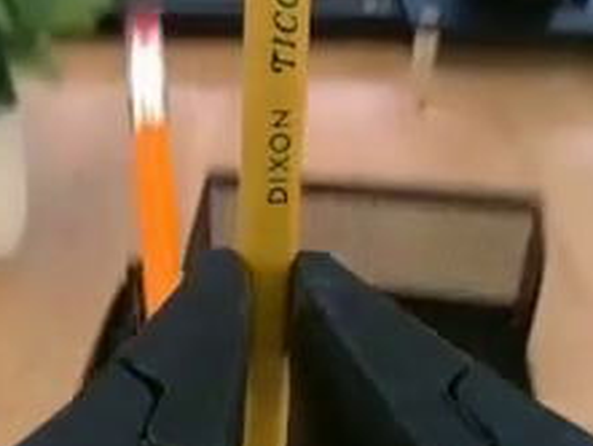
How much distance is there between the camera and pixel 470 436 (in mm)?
65

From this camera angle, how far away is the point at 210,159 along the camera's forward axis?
1.212 ft

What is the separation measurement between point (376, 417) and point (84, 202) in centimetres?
28.6

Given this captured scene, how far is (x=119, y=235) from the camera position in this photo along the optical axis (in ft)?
1.08

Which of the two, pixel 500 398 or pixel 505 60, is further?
pixel 505 60

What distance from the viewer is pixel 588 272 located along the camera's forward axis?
329 mm

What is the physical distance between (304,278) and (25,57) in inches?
6.78

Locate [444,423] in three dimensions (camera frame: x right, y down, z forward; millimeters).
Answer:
(10, 14, 67)

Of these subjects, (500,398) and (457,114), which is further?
(457,114)

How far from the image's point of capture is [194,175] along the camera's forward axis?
1.176 ft

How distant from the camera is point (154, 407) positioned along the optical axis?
2.60 inches

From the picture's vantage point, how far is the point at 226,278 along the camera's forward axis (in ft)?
0.31

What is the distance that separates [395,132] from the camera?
15.43 inches

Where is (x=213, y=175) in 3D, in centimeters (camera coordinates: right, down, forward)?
(-2.6, -1.5, 26.9)

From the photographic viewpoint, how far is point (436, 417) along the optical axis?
0.223 feet

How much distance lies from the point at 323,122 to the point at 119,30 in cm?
13.1

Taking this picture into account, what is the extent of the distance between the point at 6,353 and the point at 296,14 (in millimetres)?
218

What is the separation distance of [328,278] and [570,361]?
0.719ft

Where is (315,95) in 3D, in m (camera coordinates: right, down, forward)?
(0.008, -0.061, 0.413)

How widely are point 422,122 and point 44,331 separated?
19.8 cm

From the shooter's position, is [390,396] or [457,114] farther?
[457,114]
